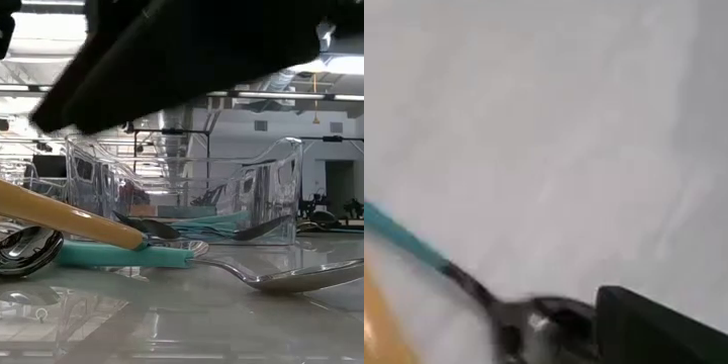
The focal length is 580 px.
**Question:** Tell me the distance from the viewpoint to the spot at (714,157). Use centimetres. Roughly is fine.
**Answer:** 25 cm

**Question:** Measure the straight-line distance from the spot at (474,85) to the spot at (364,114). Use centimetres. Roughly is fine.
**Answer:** 4 cm

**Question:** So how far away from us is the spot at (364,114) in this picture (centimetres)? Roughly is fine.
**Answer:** 19 cm

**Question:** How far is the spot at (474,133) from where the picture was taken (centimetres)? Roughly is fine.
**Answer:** 21 cm

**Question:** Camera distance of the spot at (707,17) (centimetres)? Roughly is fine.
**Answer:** 28 cm

